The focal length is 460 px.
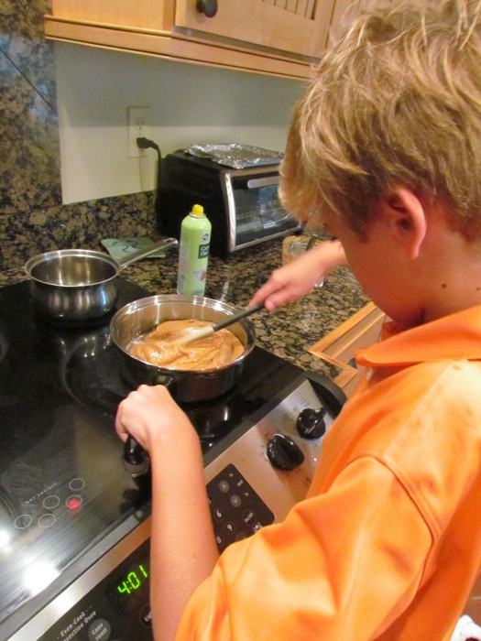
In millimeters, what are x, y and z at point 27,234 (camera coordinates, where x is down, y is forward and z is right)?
(-199, 1068, -493)

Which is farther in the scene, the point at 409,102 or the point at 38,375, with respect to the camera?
the point at 38,375

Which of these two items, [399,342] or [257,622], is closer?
[257,622]

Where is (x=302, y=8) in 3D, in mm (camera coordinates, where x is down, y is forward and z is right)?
(-698, 1031, 139)

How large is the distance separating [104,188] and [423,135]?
1.00 metres

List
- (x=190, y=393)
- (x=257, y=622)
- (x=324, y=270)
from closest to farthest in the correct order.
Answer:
(x=257, y=622) → (x=190, y=393) → (x=324, y=270)

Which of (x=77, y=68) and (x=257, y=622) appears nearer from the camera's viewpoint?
(x=257, y=622)

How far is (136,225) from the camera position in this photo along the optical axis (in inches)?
52.0

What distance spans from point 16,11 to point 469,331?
0.99 m

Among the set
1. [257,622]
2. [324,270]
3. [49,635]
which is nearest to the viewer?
[257,622]

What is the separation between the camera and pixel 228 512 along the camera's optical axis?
616mm

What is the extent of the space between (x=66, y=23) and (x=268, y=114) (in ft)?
3.10

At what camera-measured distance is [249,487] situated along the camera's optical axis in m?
0.65

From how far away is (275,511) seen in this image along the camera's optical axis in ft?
2.19

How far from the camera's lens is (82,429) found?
2.16 ft

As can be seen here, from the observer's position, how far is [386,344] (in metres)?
0.47

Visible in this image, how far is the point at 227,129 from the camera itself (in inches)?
59.9

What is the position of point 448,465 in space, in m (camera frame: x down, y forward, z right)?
(0.11, 0.34, 0.15)

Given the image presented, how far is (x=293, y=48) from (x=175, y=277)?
1.94 ft

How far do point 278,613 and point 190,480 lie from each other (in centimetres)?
21

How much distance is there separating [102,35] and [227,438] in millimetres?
716

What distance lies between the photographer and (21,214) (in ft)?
3.43

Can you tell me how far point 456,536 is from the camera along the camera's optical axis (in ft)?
1.23
